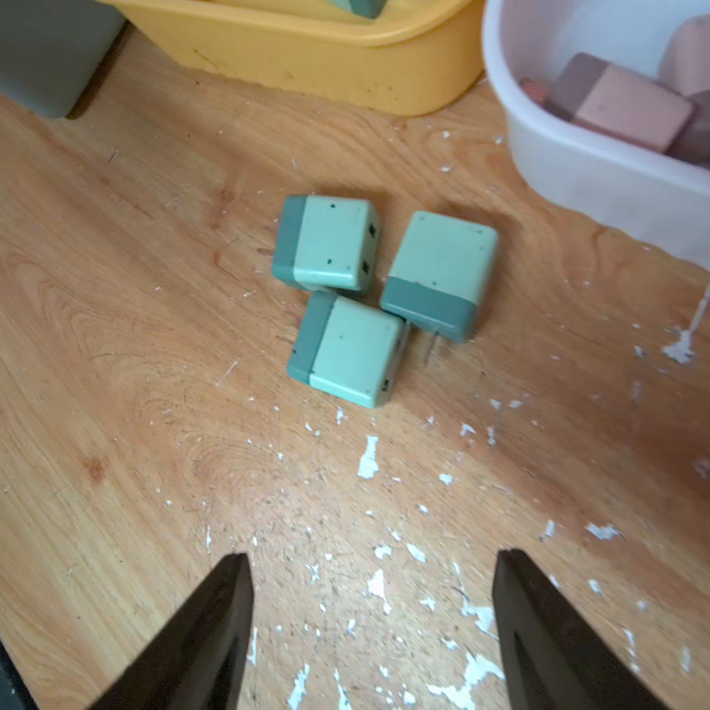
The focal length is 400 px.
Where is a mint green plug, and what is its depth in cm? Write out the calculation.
Position in the image: (331, 228)
Endpoints: (323, 287), (330, 197)
Apparent size = sqrt((330 - 323)^2 + (287 - 197)^2) = 90 px
Actual size ≈ 4.1 cm
Depth = focal length * actual size / apparent size = 400 * 4.1 / 90 = 18.2 cm
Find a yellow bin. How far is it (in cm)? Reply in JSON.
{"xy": [397, 63], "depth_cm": 16.7}
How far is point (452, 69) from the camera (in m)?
0.176
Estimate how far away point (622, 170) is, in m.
0.121
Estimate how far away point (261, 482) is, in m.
0.210
